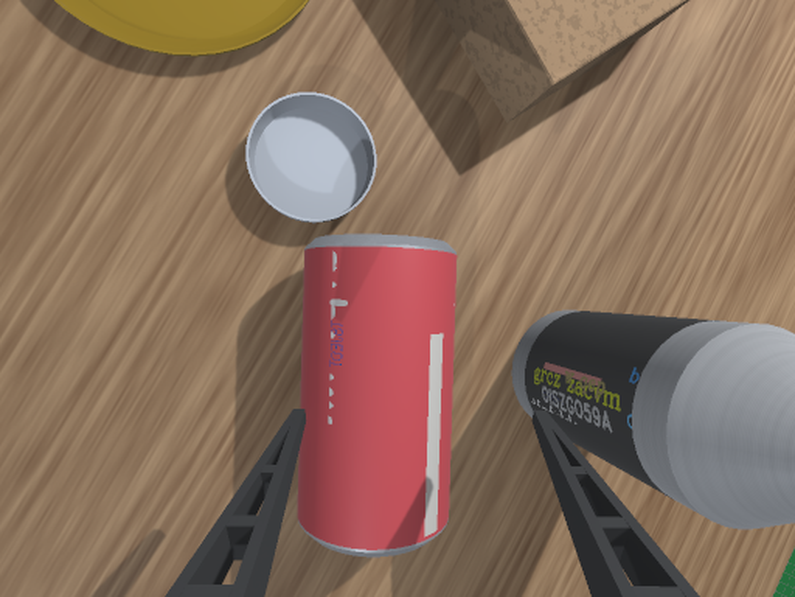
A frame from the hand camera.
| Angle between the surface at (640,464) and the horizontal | 90 degrees |
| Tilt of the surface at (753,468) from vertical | 34 degrees |
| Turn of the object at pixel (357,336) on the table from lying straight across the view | 88 degrees |
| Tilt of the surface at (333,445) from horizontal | 39 degrees |
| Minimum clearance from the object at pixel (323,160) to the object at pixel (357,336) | 0.4 in |
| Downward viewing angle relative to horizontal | 78 degrees |
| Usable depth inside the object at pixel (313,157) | 0.5 in |
